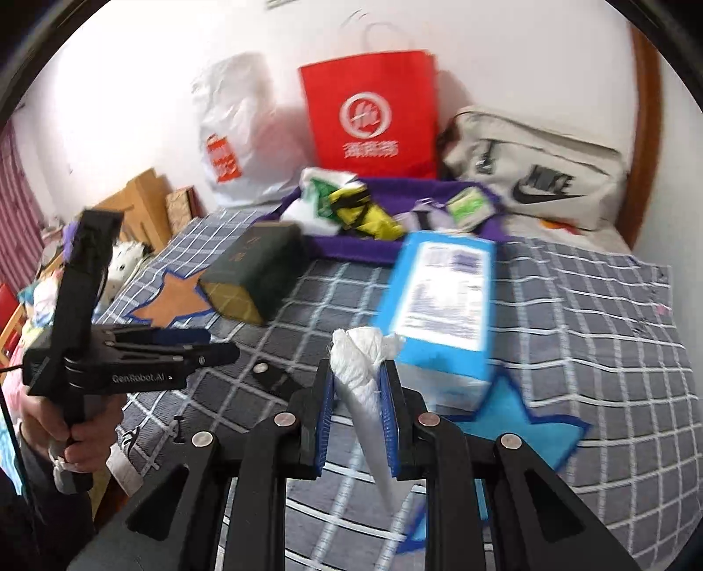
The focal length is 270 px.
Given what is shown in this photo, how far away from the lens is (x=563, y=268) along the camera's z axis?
291mm

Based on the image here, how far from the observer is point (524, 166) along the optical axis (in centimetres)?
33.9

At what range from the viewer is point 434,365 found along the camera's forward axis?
0.165 metres

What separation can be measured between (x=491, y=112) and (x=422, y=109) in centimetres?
11.7

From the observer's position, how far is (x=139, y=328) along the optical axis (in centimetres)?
18.1

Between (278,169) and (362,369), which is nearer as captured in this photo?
(362,369)

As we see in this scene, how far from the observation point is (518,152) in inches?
13.15

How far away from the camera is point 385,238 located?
13.54 inches

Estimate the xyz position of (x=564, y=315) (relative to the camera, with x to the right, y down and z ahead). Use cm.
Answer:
(22.1, 1.7, 22.6)

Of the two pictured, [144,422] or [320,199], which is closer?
[144,422]

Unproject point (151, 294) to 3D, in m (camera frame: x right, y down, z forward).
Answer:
(-0.341, -0.008, 0.354)

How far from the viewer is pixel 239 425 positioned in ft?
0.659

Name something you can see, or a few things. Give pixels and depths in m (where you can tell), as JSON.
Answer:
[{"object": "checked bedspread", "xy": [593, 316]}, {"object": "dark green tin", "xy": [255, 272], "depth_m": 0.256}, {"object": "blue tissue pack", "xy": [444, 294], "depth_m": 0.204}]

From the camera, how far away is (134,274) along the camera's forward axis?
901mm

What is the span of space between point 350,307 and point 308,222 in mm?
139

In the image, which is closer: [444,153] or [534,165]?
[534,165]

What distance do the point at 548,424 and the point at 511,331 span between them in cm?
10.3

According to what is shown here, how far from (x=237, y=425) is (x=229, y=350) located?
70 mm
